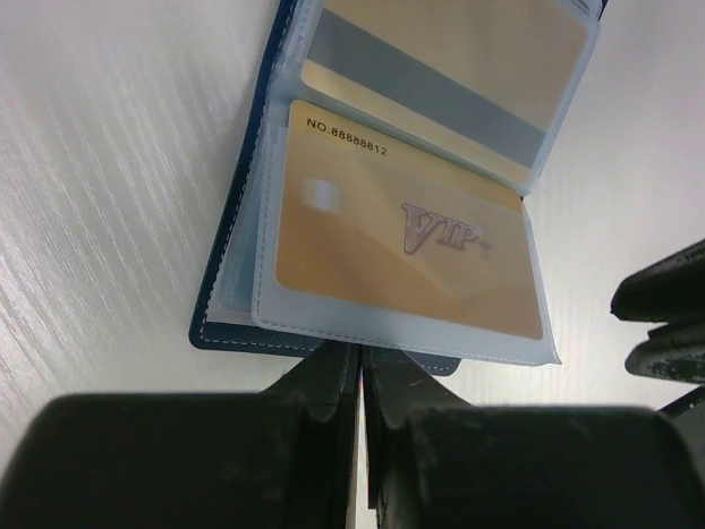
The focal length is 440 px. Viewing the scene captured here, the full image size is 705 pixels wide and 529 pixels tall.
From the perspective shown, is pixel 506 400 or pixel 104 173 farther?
pixel 506 400

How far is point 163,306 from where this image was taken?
130mm

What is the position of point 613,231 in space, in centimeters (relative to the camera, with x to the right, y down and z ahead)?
(11.6, -1.5, 19.3)

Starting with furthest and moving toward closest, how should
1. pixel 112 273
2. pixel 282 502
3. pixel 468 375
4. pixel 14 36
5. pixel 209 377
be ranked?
pixel 468 375, pixel 209 377, pixel 112 273, pixel 14 36, pixel 282 502

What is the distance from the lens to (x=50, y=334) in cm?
12.1

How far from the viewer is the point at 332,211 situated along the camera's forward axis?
109 millimetres

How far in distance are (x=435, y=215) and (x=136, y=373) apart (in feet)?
0.330

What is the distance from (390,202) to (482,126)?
0.044 meters

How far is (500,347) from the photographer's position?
0.122 m

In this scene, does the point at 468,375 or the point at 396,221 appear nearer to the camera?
the point at 396,221

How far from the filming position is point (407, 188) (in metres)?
0.125

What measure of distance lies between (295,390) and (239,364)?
7.0cm

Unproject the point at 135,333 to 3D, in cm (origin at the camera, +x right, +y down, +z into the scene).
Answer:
(-6.3, 2.0, 12.9)

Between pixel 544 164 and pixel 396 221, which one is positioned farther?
pixel 544 164

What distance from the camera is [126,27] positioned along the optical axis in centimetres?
10.4

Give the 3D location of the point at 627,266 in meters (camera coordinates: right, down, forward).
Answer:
(0.129, 0.001, 0.205)

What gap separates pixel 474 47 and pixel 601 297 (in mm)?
137

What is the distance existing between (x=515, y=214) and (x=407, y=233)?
49 mm

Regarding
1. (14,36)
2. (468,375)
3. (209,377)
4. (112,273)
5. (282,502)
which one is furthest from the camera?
(468,375)

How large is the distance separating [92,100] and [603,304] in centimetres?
21.6

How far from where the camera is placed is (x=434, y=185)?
5.19 inches

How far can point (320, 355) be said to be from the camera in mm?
101

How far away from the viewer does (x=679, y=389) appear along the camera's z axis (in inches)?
10.35
